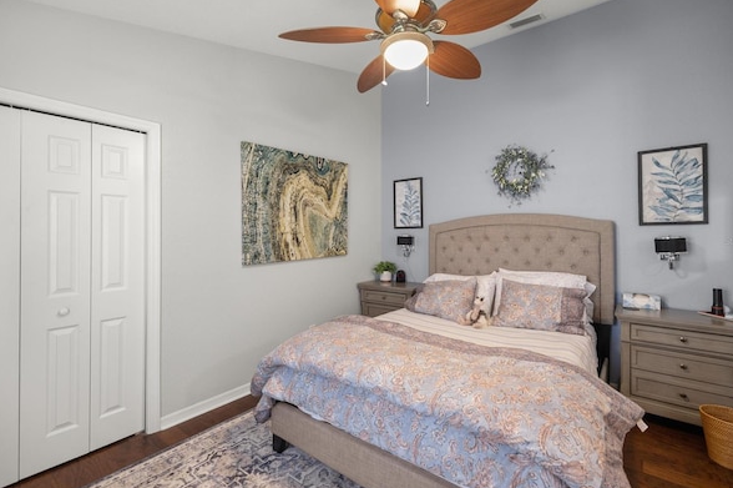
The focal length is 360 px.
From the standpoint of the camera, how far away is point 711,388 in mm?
2307

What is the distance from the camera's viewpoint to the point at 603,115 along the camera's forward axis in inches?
118

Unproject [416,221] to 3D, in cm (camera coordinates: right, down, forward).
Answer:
(58, -26, 412)

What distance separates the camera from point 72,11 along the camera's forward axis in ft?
7.22

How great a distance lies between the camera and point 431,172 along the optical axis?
4001mm

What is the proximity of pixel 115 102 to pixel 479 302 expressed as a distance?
298cm

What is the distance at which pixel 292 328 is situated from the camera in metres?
3.51

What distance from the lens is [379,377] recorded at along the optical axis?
1670 mm

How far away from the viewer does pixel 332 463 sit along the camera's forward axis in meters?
1.88

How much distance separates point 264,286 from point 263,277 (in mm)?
80

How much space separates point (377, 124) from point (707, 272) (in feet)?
11.1

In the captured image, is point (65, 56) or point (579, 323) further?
point (579, 323)

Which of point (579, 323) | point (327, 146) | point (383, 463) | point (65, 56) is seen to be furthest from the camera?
point (327, 146)

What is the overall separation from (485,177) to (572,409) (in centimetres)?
265

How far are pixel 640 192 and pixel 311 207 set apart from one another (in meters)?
2.83

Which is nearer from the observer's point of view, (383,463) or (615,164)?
(383,463)

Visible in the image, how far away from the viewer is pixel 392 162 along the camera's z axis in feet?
14.2

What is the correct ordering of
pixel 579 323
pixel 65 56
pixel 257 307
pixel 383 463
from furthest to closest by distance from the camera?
pixel 257 307 → pixel 579 323 → pixel 65 56 → pixel 383 463

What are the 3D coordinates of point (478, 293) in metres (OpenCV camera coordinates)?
(0.95, 0.42, 3.06)

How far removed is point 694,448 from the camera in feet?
7.44

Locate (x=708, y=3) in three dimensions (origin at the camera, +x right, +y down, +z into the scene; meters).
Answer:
(2.47, -1.74, 2.56)

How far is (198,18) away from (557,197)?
10.5 feet

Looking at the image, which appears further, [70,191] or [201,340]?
[201,340]
